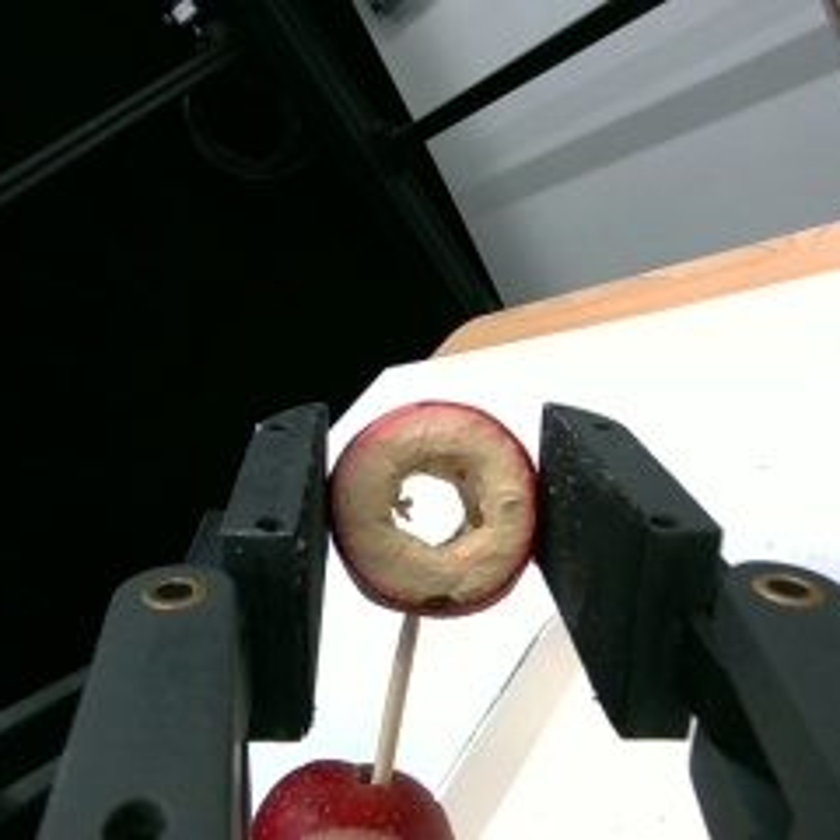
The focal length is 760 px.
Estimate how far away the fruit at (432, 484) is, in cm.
8.2
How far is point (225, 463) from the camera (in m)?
1.238
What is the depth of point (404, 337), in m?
1.460
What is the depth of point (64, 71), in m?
1.109
